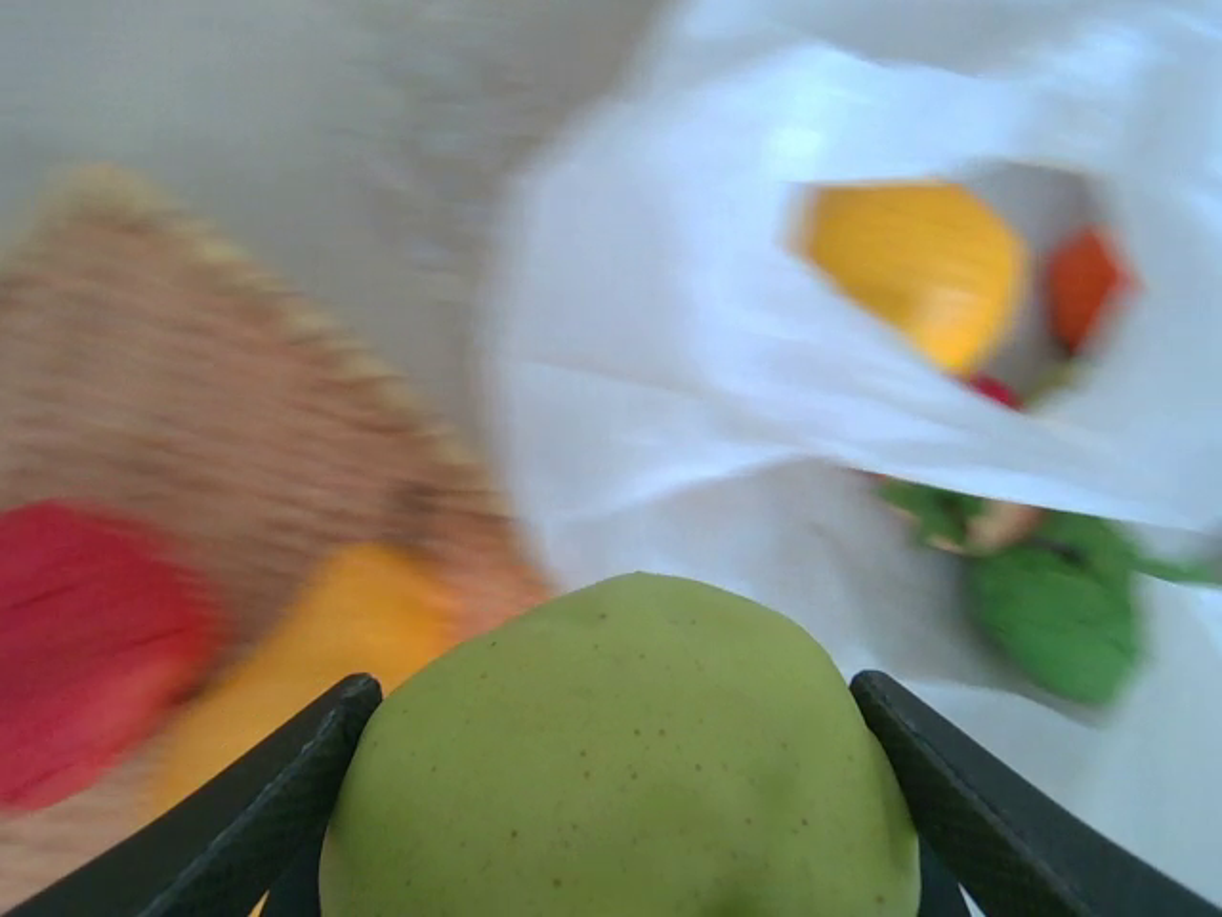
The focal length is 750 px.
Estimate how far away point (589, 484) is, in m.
0.242
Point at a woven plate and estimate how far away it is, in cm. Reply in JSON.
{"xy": [180, 392], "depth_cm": 19.5}
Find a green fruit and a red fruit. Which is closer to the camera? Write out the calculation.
Green fruit: pixel (646, 749), depth ~ 7.3 cm
Red fruit: pixel (107, 629), depth ~ 16.8 cm
Depths: 7.3 < 16.8
Answer: green fruit
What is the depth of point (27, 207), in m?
0.208
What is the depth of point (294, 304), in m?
0.192
